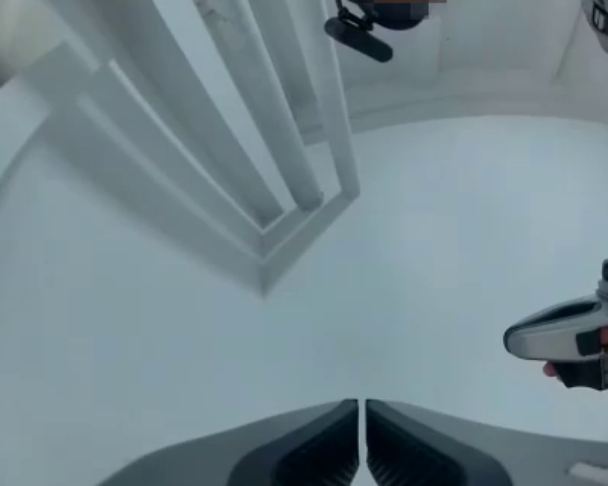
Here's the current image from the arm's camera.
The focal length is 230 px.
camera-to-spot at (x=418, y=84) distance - 133.7 cm
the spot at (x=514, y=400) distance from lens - 45.4 cm
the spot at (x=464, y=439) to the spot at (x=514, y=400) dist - 91.1 cm
